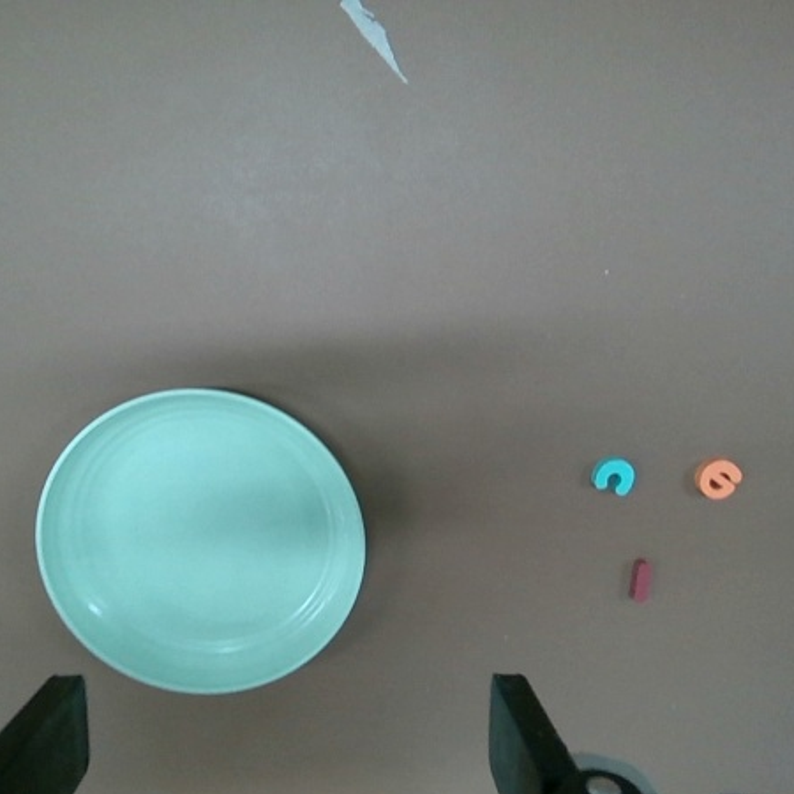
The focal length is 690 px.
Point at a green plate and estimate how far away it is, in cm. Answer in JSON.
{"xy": [200, 521], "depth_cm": 42.9}
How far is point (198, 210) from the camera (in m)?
0.39
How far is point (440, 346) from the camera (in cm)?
41.0
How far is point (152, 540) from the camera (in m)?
0.43
